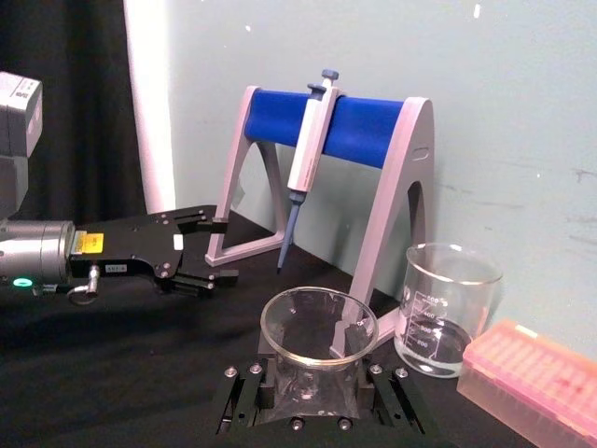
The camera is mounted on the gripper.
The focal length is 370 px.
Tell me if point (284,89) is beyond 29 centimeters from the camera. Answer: Yes.
